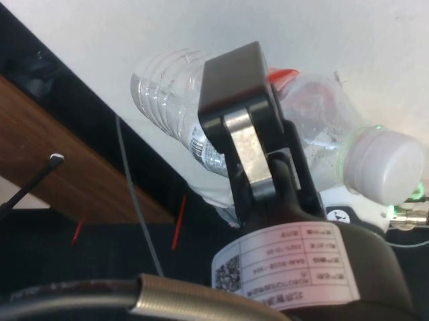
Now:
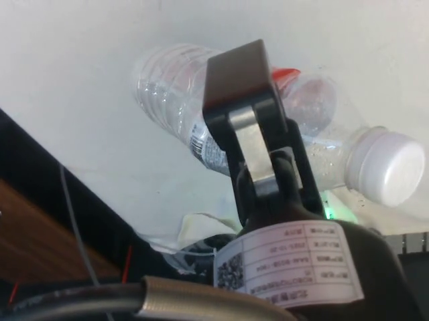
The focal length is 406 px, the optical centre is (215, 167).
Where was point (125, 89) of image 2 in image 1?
[178, 40]
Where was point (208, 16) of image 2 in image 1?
out of view
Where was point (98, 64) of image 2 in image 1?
[150, 12]
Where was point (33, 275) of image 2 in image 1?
[94, 216]
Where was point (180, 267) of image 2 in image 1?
[231, 220]
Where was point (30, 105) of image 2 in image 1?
[85, 55]
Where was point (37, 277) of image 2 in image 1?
[98, 218]
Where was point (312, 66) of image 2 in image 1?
[387, 16]
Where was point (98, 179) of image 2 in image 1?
[152, 131]
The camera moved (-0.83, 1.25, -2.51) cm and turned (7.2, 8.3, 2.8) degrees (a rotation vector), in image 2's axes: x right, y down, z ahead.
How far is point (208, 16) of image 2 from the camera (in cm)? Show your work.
Match in image 1: out of view, so can't triangulate
Depth ≈ 46.5 cm
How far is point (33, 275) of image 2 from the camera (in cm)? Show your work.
Match in image 1: (94, 216)
Lens distortion: small
Without the rotation = (94, 216) rotated by (-7.2, -8.3, -2.8) degrees = (27, 281)
Shift in x = 27 − 33 = -6 px, too small to triangulate
Depth ≈ 122.1 cm
